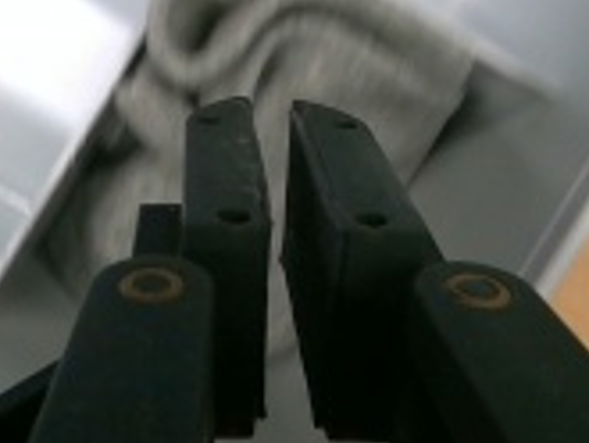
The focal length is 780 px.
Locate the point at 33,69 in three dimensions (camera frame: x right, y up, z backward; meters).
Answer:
(-0.057, 0.033, -0.162)

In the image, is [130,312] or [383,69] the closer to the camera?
[130,312]

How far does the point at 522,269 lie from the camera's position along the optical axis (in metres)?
0.106

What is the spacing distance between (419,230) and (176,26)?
67mm

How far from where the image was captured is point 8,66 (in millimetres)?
161

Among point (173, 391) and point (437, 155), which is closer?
point (173, 391)

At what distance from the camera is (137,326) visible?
0.064 meters

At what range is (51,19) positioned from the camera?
0.527 feet

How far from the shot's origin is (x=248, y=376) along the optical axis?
7.8 cm

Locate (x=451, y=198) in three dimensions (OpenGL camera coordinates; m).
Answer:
(0.026, 0.004, -0.133)

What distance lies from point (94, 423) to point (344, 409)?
0.033 metres

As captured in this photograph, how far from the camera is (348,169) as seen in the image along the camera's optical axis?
0.086m

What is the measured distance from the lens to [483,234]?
0.394 ft

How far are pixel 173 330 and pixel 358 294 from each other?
0.067 feet

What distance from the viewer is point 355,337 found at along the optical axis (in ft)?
0.256

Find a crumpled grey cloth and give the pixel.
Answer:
(290,41)

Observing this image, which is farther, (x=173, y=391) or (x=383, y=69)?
(x=383, y=69)
